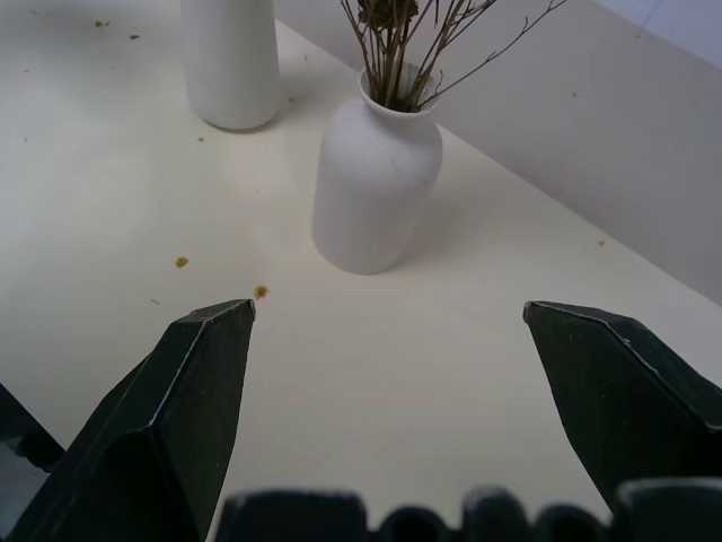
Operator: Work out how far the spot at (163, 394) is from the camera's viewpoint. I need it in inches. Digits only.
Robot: 2.4
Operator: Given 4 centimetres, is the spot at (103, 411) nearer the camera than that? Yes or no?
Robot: No
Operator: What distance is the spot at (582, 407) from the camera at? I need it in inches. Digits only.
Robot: 3.2
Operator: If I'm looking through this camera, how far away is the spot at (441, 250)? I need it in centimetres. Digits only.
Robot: 36.6
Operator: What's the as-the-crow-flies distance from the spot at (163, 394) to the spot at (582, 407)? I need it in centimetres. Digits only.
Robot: 7.2
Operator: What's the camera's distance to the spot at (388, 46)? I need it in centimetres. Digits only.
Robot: 23.6
